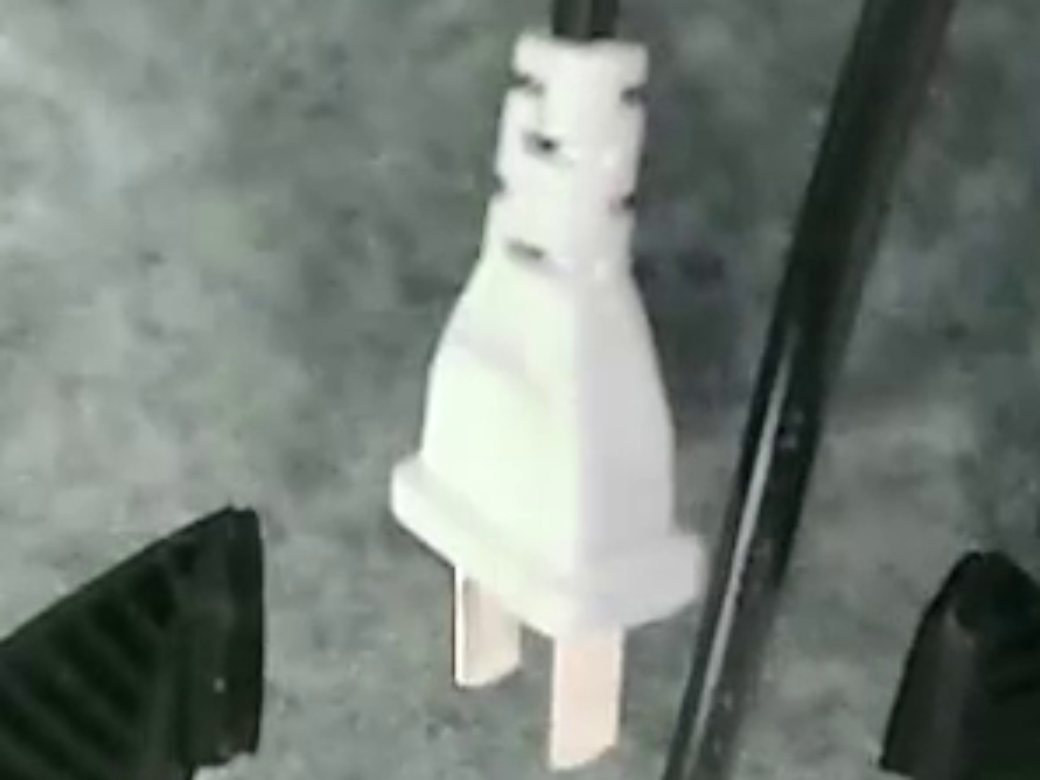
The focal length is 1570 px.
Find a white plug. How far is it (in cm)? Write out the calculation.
Position in the image: (534, 487)
Edges: (425, 415), (662, 389)
Size in pixels = √((662 − 425)² + (415 − 389)²) = 238 px
Physical size ≈ 1.8 cm
Distance from the camera = focal length × physical size ÷ size in pixels = 1570 × 1.8 ÷ 238 = 11.9 cm
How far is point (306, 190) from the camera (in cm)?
11.7
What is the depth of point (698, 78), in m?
0.112
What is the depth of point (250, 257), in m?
0.119
